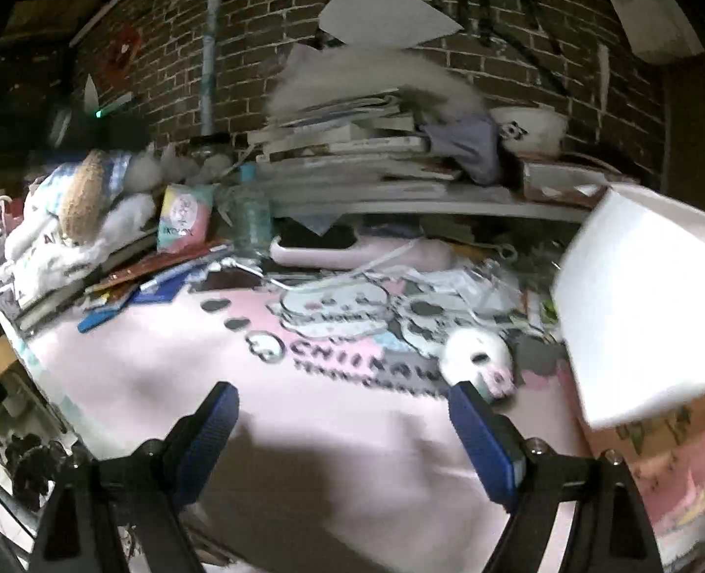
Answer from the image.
If I'm looking through this camera, how far away is the spot at (x=153, y=119)?
A) 0.155m B) 0.335m C) 0.727m D) 0.071m

C)

The spot at (x=238, y=224) from the spot at (x=224, y=509), distance?
A) 0.315m B) 0.091m C) 0.049m D) 0.169m

A)

From the camera's viewpoint, is the spot at (x=211, y=425) closer in than the spot at (x=413, y=171)?
A) Yes B) No

A)

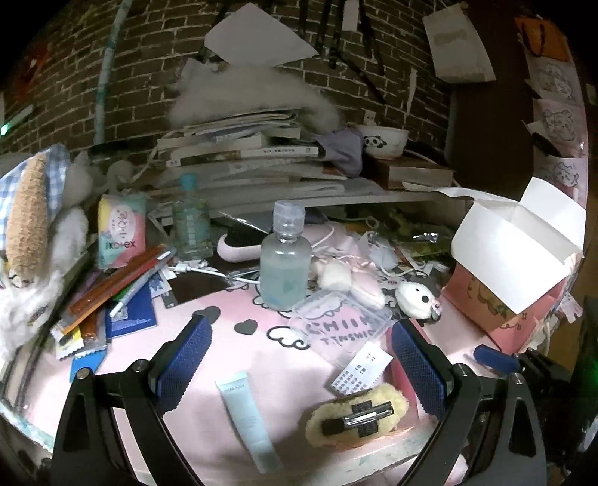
If I'm looking through this camera, how far away is the spot at (x=235, y=214)?
A) 0.298m B) 0.155m

A)

The spot at (x=168, y=372) from the spot at (x=281, y=273), distance?
A) 0.142m B) 0.228m C) 0.366m

A)

From the camera's viewpoint, is the spot at (x=336, y=76) closer in than the spot at (x=263, y=434)?
A) No B) Yes

A)

